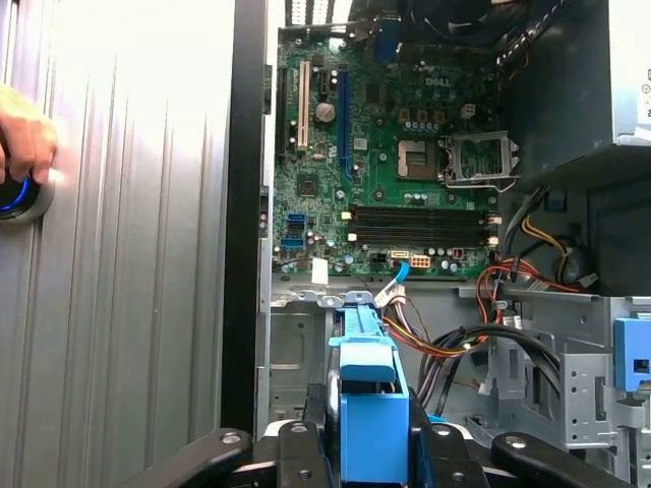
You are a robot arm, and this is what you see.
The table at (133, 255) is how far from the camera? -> 39.8 cm
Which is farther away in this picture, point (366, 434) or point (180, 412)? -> Point (180, 412)
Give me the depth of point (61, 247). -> 39.0 cm
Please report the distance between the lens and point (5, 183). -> 35.5 cm
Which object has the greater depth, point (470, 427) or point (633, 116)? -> Point (470, 427)
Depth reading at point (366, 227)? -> 39.5 cm
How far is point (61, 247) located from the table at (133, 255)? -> 6.9 cm
